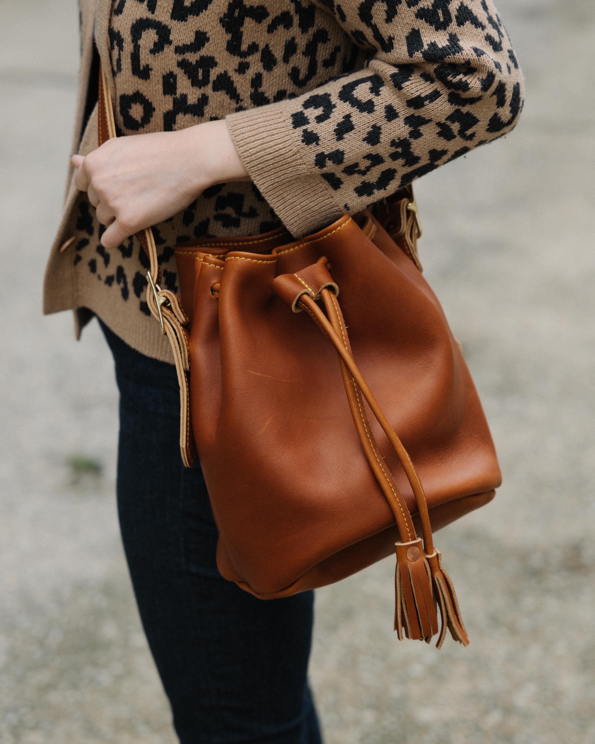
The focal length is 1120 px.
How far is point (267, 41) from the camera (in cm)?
81.0
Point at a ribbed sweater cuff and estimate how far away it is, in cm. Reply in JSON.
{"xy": [281, 169], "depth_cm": 81.4}
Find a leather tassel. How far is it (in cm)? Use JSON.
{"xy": [413, 594], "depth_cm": 82.1}
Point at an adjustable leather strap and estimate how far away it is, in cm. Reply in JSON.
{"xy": [157, 296], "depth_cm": 84.0}
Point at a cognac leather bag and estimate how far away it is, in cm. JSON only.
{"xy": [326, 404], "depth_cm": 83.8}
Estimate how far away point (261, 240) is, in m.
0.858
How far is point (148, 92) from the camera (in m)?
0.829
